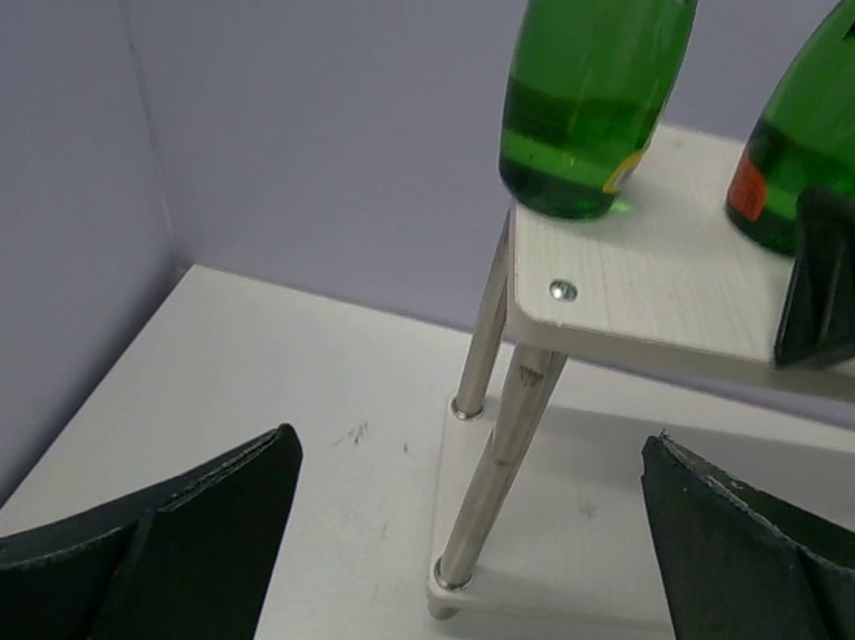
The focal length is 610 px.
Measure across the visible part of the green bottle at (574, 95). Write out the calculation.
Physical size ≈ 6.4 cm
Edges: (509, 79), (657, 116)
Size in pixels = sqrt((657 - 509)^2 + (116 - 79)^2) = 153 px
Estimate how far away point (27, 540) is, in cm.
8.0
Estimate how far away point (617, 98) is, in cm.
24.1
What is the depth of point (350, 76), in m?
0.520
